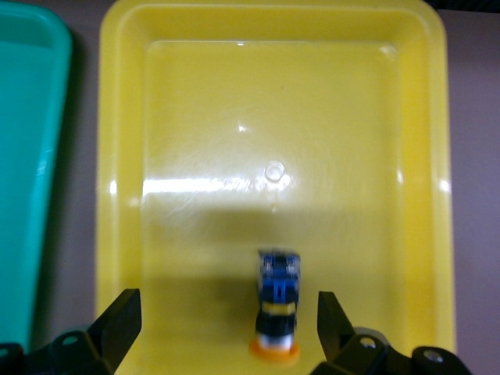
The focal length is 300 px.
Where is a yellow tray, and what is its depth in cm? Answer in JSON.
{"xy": [273, 117], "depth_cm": 25.5}
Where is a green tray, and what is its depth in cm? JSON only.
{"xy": [24, 156], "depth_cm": 24.3}
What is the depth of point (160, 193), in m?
0.247
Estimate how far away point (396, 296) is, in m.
0.254
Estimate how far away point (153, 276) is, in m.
0.243
